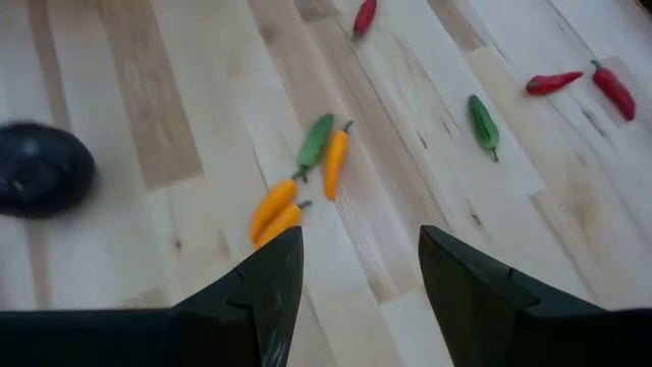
Should the hand be moved left or right to match up with the green chilli located at (487, 134)? Right
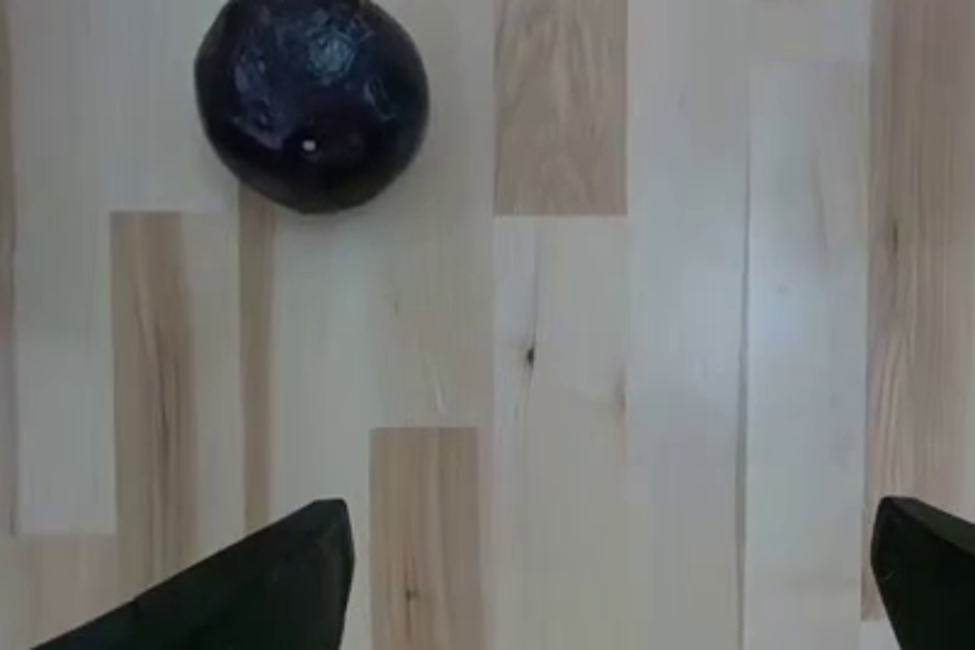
Should the hand be moved left or right to match up with the dark purple round? Left
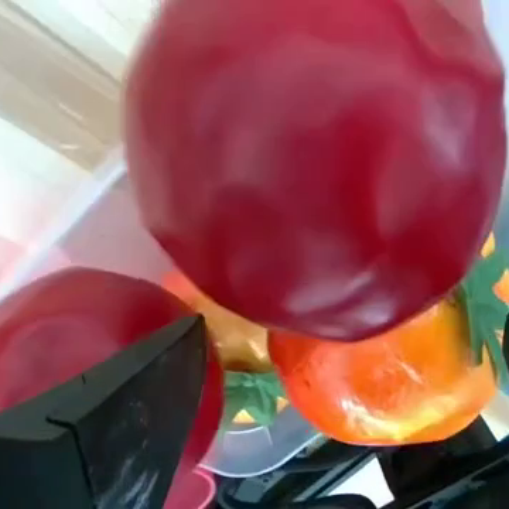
Should the hand be moved left or right to match up with the red tomato located at (316, 135)? Left
